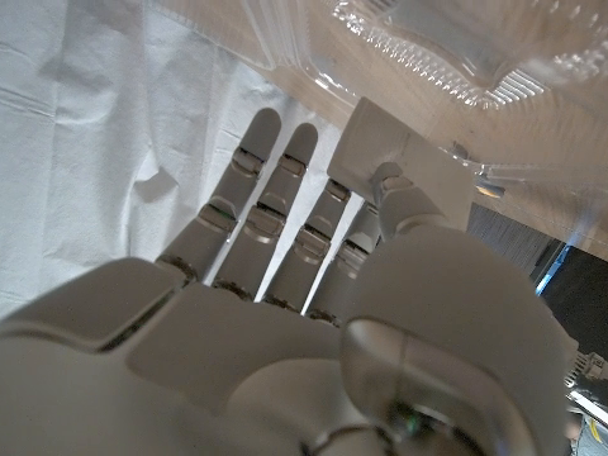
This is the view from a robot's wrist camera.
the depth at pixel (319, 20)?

The depth is 19.9 centimeters.

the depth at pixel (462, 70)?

The depth is 16.9 centimeters.

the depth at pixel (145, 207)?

The depth is 51.1 centimeters.

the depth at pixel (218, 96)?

The depth is 53.2 centimeters.

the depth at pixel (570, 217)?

The depth is 37.2 centimeters.

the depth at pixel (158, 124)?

The depth is 48.9 centimeters.

